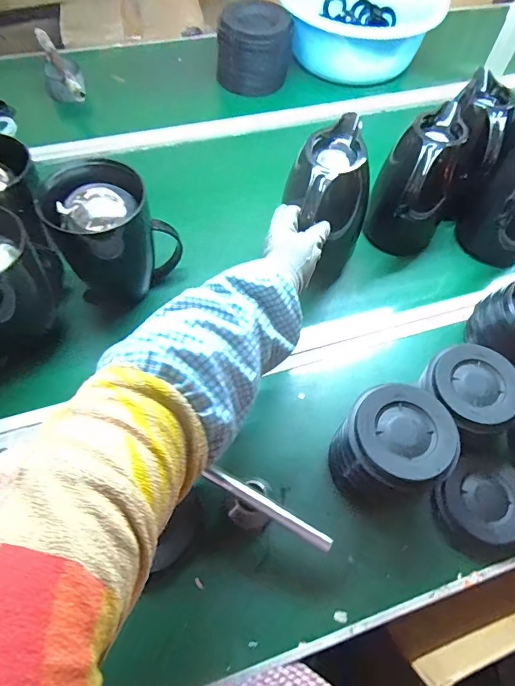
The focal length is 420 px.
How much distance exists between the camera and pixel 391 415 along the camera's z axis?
46.6cm

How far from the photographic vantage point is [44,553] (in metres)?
0.187

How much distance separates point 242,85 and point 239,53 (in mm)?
76

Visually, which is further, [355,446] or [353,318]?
[353,318]

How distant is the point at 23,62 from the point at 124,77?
202mm

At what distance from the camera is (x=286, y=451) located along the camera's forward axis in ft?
1.826

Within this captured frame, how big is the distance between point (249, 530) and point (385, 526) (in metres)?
0.172

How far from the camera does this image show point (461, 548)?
0.512 metres

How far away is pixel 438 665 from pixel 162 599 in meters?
0.340

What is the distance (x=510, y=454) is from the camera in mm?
550

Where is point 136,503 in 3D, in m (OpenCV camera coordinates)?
(-0.069, 0.092, 0.237)

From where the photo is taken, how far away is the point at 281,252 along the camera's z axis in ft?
1.591

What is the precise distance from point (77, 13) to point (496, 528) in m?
1.634

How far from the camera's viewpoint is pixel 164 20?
1331mm

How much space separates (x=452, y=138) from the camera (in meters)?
0.607

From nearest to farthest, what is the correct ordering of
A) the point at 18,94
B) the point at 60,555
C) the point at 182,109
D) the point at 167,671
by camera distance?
the point at 60,555, the point at 167,671, the point at 18,94, the point at 182,109

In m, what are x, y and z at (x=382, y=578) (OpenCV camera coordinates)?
(0.150, 0.282, 0.489)

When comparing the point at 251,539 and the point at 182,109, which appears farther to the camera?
the point at 182,109

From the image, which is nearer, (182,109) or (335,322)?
(335,322)

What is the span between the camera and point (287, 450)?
55.7 cm

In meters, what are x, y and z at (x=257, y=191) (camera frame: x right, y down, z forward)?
(0.000, -0.344, 0.968)

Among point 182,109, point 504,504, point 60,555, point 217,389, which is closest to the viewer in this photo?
point 60,555

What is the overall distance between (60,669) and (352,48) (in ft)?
3.757
